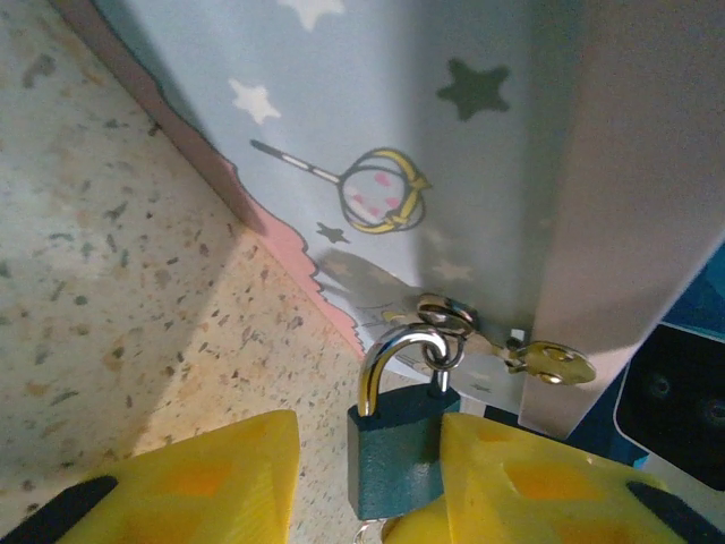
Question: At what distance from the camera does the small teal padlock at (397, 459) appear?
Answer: Approximately 9.2 cm.

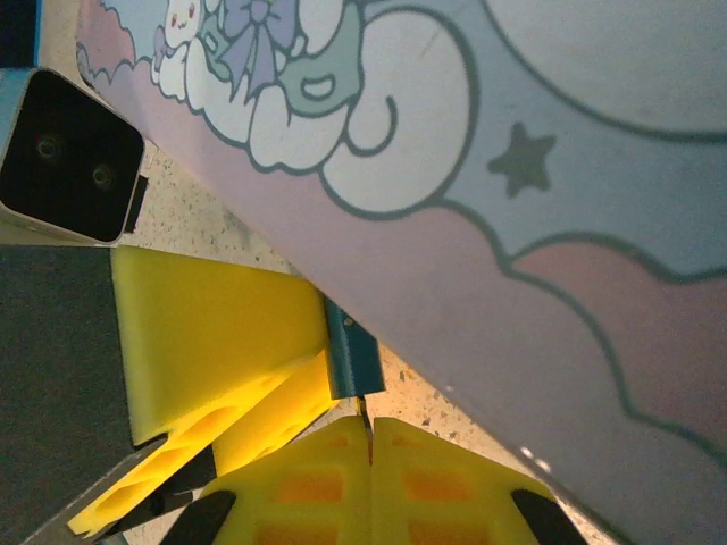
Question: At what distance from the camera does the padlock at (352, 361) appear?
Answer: Approximately 9.4 cm.

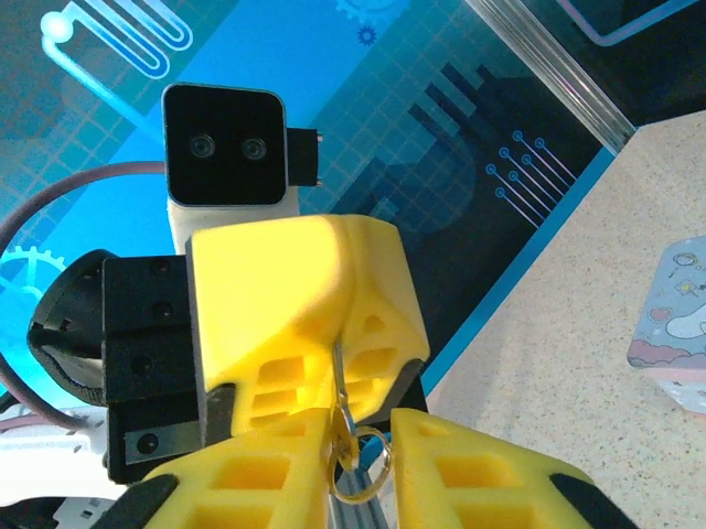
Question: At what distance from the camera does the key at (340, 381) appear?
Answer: Approximately 8.7 cm.

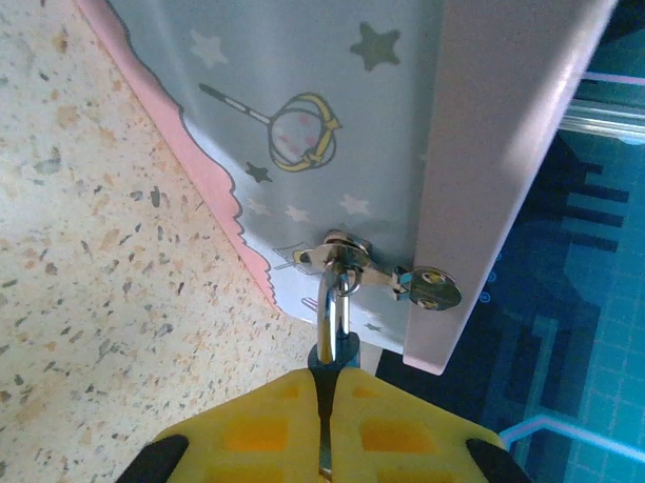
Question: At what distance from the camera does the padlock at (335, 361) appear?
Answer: Approximately 8.9 cm.

